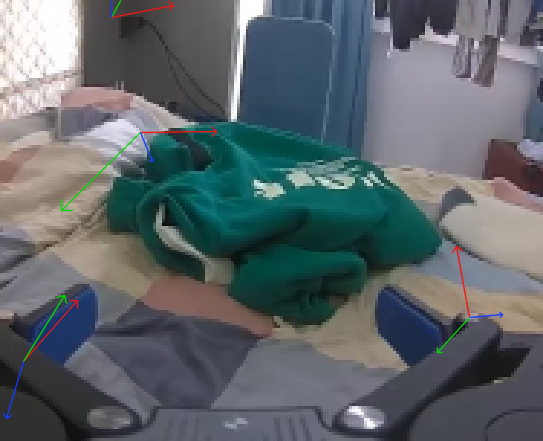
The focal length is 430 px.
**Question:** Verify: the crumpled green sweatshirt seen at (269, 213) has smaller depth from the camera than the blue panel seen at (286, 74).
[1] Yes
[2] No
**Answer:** [1] Yes

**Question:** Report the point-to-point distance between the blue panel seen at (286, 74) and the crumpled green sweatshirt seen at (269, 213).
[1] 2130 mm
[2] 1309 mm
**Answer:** [2] 1309 mm

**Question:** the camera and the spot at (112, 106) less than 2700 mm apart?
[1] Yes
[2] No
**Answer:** [1] Yes

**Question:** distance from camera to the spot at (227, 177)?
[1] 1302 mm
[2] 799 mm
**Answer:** [2] 799 mm

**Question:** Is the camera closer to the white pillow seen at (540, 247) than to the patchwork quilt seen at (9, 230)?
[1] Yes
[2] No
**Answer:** [2] No

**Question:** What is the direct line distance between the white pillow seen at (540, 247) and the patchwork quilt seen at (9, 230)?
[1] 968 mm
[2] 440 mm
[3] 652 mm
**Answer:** [1] 968 mm

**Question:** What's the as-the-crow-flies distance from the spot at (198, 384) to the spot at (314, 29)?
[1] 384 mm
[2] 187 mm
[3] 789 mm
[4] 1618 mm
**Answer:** [4] 1618 mm

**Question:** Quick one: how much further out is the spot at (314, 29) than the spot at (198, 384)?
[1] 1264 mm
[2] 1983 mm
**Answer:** [1] 1264 mm

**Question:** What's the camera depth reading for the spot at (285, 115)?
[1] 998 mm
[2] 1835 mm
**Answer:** [2] 1835 mm

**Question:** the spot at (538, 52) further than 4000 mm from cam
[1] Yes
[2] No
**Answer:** [2] No

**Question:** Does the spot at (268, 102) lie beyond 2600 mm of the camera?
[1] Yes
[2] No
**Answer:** [2] No

